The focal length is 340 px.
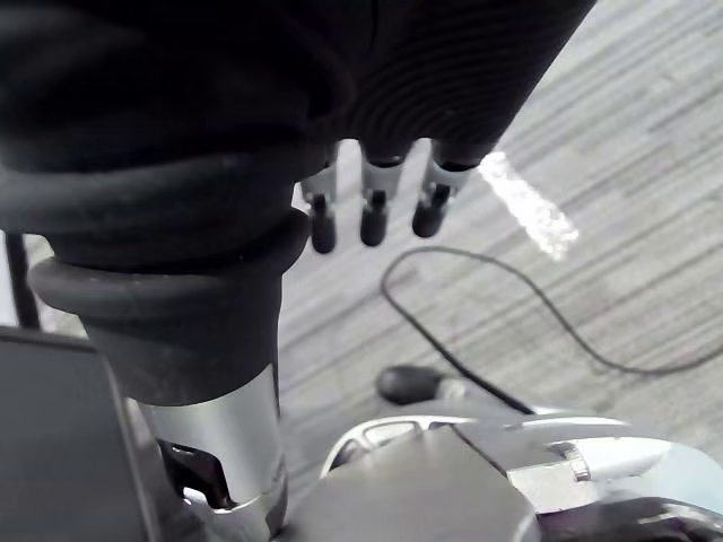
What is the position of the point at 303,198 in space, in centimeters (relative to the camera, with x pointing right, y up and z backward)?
(-2.2, 4.0, -15.6)

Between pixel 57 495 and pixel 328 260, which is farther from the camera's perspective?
pixel 328 260

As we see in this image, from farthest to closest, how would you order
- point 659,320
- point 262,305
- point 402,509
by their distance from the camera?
1. point 659,320
2. point 402,509
3. point 262,305

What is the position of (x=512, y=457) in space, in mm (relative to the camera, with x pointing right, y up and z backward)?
(80, -85, -170)

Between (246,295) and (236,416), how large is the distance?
1.19 inches

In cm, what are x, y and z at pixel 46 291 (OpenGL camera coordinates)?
(-4.9, -0.1, -5.5)

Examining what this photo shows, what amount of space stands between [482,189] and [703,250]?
0.32 meters

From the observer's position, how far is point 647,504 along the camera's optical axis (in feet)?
0.55

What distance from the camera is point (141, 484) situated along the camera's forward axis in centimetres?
42.3

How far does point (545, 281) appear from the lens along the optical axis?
53.5 centimetres

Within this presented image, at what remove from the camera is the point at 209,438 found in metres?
0.07

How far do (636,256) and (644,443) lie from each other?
16.13 inches

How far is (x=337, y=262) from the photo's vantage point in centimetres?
66.9

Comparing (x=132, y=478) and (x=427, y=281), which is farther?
(x=427, y=281)

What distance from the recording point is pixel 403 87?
0.08 meters

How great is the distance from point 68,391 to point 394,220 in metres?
0.54

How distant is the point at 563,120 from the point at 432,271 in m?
0.34

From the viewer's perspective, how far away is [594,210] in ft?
1.75

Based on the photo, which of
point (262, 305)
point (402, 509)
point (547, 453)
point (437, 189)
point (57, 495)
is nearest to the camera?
point (262, 305)

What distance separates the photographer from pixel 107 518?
366mm

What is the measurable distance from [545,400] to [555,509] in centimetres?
39.9

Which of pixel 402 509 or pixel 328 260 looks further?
pixel 328 260

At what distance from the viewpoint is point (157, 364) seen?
2.52 inches
